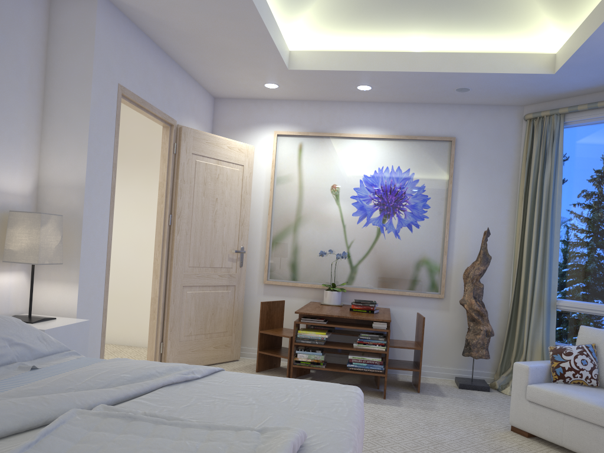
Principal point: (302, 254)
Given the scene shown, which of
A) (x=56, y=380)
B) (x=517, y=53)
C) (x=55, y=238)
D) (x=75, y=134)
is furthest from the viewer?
(x=517, y=53)

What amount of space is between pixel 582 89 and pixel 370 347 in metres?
2.63

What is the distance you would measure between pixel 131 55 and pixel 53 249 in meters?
1.44

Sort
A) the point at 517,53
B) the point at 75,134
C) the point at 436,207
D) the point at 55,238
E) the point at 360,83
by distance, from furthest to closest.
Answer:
the point at 436,207, the point at 360,83, the point at 517,53, the point at 75,134, the point at 55,238

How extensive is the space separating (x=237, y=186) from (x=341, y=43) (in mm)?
1513

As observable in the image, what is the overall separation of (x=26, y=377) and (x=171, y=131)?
102 inches

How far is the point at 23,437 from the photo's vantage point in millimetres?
1427

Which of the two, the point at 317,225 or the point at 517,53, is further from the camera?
the point at 317,225

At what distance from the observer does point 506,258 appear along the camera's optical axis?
15.3 feet

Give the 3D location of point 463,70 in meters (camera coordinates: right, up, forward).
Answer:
(1.22, 1.39, 3.93)

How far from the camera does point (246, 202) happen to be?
15.9 ft

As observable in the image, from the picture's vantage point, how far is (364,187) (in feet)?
16.0

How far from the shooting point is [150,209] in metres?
5.20

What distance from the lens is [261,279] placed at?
5.03 m

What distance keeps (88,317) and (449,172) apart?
3.26 metres

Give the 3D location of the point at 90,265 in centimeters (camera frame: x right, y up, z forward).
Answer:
(-127, -6, 315)

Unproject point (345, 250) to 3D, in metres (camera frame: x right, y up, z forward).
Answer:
(0.41, 0.04, 4.89)

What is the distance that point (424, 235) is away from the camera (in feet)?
15.7

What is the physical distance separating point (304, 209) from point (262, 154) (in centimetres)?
68

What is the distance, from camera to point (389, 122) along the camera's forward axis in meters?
4.84

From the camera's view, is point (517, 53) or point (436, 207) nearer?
point (517, 53)

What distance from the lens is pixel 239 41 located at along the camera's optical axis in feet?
11.9

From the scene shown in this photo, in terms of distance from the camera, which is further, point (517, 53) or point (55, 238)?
point (517, 53)
